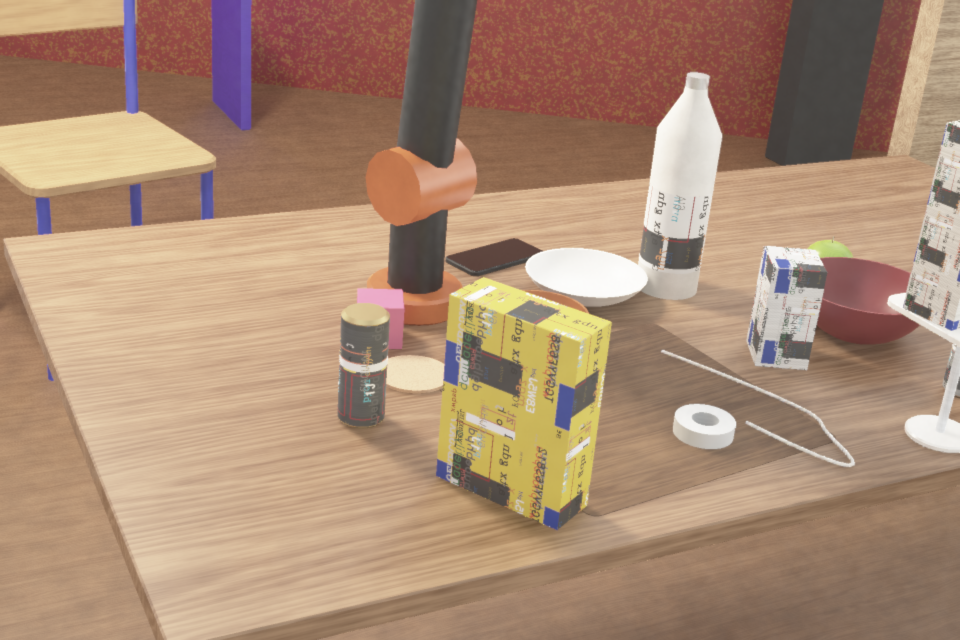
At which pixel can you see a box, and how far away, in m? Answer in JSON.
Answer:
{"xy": [521, 400], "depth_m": 1.283}

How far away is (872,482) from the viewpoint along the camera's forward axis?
144.5 cm

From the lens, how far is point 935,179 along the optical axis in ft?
4.685

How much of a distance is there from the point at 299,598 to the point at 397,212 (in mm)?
615

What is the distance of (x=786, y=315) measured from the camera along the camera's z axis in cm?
165.0

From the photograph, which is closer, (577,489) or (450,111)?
(577,489)

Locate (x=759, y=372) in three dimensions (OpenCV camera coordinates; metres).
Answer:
(0.355, 0.067, 1.667)

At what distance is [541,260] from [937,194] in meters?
0.609

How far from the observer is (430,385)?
1.556 meters

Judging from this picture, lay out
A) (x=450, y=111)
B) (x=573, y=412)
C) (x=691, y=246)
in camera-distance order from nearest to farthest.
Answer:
(x=573, y=412) → (x=450, y=111) → (x=691, y=246)

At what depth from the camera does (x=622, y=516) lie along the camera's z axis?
1.345 meters

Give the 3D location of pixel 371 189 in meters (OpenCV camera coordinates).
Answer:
(-0.139, -0.167, 1.678)

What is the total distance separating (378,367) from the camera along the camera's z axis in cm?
143.2

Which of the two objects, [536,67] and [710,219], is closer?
[710,219]

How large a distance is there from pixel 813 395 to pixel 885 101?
3609 mm

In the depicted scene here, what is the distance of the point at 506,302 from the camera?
50.60 inches

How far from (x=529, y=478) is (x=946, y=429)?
0.559m

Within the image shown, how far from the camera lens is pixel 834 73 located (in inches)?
183.28
